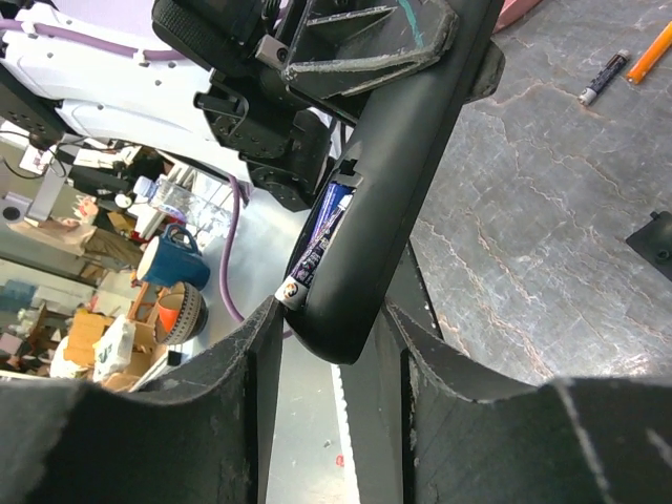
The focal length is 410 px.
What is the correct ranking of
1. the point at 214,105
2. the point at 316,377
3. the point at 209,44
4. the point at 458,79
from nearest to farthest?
the point at 458,79 < the point at 209,44 < the point at 214,105 < the point at 316,377

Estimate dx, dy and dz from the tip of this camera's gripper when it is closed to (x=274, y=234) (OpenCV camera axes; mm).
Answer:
(-91, -46, 492)

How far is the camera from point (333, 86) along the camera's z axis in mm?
166

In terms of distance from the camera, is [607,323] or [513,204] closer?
[607,323]

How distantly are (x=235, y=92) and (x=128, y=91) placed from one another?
0.119m

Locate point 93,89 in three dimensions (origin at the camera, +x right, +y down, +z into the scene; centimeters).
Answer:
(-20.5, -13.9, 34.6)

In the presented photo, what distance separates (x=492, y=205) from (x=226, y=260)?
25.2cm

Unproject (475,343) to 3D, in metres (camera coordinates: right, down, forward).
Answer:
(0.106, 0.069, 0.308)

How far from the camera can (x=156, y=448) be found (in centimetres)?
4.8

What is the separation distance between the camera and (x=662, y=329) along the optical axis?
8.83 inches

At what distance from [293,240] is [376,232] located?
0.466 m

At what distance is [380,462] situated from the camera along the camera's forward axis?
32.7cm

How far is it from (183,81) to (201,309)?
1.472 feet

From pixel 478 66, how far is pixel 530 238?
0.214 m

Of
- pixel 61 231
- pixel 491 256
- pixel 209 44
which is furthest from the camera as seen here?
pixel 61 231

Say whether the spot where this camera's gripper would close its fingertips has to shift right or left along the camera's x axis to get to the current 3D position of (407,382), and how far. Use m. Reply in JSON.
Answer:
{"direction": "right", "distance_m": 0.018}

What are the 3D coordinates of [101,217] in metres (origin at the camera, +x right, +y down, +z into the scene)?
(-2.122, -0.316, 3.712)

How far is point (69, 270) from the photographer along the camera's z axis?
4616mm

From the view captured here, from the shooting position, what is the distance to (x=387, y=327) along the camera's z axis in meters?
0.111

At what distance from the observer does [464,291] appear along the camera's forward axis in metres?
0.334

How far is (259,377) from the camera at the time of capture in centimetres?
9.5

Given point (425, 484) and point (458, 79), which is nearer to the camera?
point (425, 484)

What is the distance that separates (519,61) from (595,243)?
20.9 cm

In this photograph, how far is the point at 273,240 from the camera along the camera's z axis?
2.089 feet

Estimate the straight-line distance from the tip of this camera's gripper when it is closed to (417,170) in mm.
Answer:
56

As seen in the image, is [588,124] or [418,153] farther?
[588,124]

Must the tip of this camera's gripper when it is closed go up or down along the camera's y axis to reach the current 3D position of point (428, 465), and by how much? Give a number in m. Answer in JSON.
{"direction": "down", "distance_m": 0.018}
